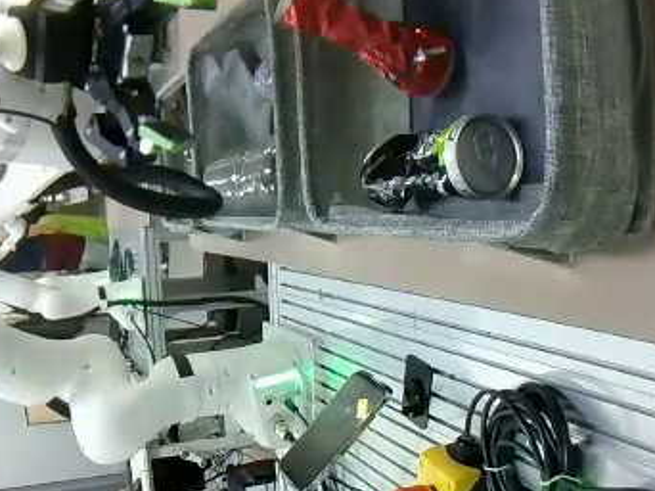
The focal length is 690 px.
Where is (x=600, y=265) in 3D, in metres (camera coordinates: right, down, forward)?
(0.164, 0.009, 0.396)

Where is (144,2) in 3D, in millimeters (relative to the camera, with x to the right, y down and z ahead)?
(-131, -181, 478)

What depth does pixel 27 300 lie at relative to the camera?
2.380m

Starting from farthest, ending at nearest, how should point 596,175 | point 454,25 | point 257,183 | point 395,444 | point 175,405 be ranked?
point 175,405 > point 395,444 > point 257,183 > point 454,25 > point 596,175

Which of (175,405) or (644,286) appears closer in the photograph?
(644,286)

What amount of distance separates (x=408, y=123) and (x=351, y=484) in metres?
0.654

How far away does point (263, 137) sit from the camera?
865 millimetres

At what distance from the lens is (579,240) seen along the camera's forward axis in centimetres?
34.6

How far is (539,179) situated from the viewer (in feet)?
1.401

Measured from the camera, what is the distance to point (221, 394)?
111.5cm

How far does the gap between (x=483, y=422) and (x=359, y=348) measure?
0.326 meters

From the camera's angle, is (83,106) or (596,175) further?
(83,106)

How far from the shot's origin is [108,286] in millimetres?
2531

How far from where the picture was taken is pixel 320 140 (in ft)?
1.874

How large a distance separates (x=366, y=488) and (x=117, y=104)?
0.702 metres

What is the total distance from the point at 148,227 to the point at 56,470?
3.876 meters

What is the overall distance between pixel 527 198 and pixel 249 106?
1.629ft

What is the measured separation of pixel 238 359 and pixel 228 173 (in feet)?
1.412

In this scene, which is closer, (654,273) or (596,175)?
(596,175)

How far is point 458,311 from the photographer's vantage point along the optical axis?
76.5cm

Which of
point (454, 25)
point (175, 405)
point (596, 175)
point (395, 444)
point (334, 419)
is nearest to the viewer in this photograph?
point (596, 175)

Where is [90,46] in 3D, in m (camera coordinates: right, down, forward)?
(-0.173, -0.151, 0.484)

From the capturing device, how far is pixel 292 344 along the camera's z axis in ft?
3.847
